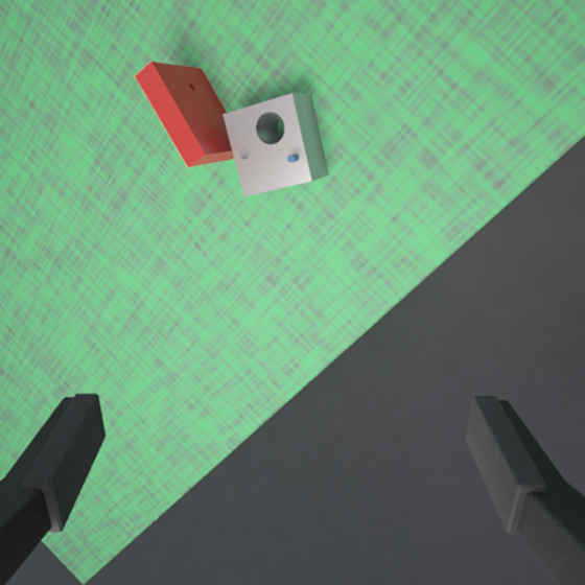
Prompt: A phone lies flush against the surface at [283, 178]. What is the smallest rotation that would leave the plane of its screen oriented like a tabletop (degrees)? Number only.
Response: 0

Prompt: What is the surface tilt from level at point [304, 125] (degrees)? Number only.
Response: 89

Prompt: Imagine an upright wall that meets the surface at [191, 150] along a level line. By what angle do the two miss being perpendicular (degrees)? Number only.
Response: 0

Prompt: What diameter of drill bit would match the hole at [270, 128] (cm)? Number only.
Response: 3

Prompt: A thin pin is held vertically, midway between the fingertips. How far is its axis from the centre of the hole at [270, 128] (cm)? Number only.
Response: 15

